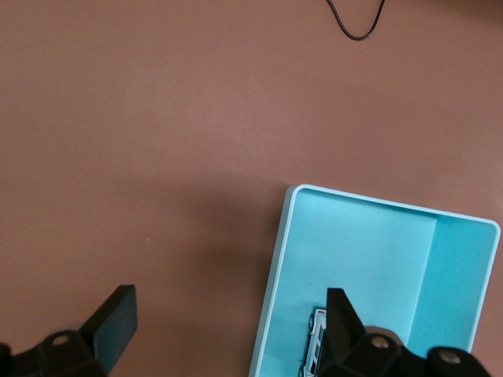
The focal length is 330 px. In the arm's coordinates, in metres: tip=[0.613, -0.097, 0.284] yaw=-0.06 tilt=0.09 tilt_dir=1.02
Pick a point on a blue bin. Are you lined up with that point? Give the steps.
Blue bin: pixel (273, 297)
Spot straight below the gripper: (237, 213)
Error right in the picture ~ 0.039 m
Error up in the picture ~ -0.081 m
Picture right, in the arm's axes = (cos(yaw), sin(yaw)) = (cos(-0.06), sin(-0.06)) = (0.998, -0.060)
Picture up, in the arm's axes = (-sin(yaw), cos(yaw)) = (0.060, 0.998)
Move = error right * picture right + error up * picture up = 0.039 * (0.998, -0.060) + (-0.081) * (0.060, 0.998) = (0.034, -0.083) m
Target = tip + move = (0.613, -0.097) + (0.034, -0.083) = (0.647, -0.180) m
Length of the move = sqrt(0.034**2 + (-0.083)**2) = 0.090 m
Lined up (within 0.02 m)? 0.090 >= 0.02, so no
